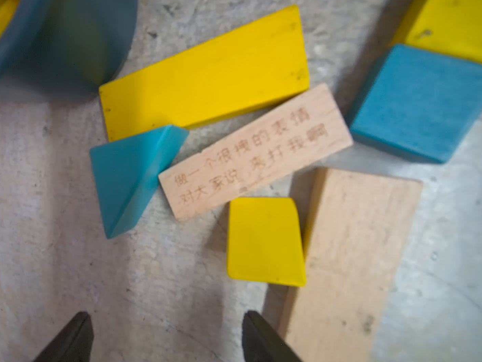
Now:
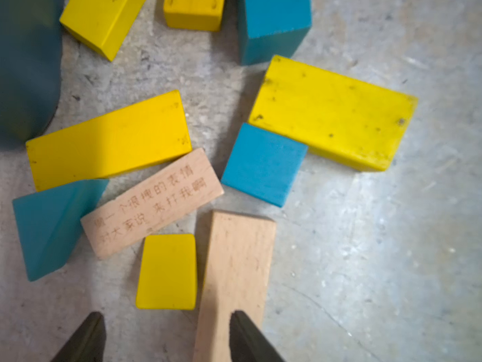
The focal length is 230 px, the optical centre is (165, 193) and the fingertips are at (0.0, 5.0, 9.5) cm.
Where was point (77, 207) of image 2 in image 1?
[157, 160]
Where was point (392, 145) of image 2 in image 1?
out of view
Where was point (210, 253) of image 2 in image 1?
[318, 219]
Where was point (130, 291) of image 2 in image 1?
[208, 259]
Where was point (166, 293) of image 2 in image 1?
[261, 265]
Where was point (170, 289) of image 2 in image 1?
[265, 260]
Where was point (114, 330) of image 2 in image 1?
[187, 299]
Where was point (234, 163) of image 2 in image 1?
[374, 103]
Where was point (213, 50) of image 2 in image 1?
out of view
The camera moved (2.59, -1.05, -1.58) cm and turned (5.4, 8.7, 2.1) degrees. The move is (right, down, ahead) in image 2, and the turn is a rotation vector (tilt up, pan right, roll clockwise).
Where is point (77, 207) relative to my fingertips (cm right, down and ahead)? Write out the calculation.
In image 1: (157, 160)
Lens distortion: small
Without the rotation = (157, 160) rotated by (-5.4, -8.7, -2.1) degrees = (121, 183)
Parallax in x = 121 - 77 = 44 px
Pixels from centre = 121 - 165 = -44 px
Depth = (focal length * move right - pixels from centre * move ahead) / parallax = (230 * 2.59 - (-44) * (-1.58)) / 44 = (595.7 - 69.52) / 44 = 526.18 / 44 = 12.0 cm
Right of the camera = (x - centre x) * depth / focal length = (77 - 165) * 12.0 / 230 = -4.6 cm
Down from the camera = (y - centre y) * depth / focal length = (207 - 193) * 12.0 / 230 = 0.7 cm
Offset = (right, down, depth) - fingertips = (-4.6, 0.7, 12.0) - (0.0, 5.0, 9.5) = (-4.6, -4.3, 2.5) cm
Between the fingers? no
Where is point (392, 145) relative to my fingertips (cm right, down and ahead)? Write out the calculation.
In image 1: out of view, so can't triangulate
Depth by eye ~ 9.5 cm
Right of the camera = (x - centre x) * depth / focal length = (392 - 165) * 9.5 / 230 = 9.4 cm
Down from the camera = (y - centre y) * depth / focal length = (145 - 193) * 9.5 / 230 = -2.0 cm
Offset = (right, down, depth) - fingertips = (9.4, -2.0, 9.5) - (0.0, 5.0, 9.5) = (9.4, -7.0, 0.0) cm
Between the fingers? no
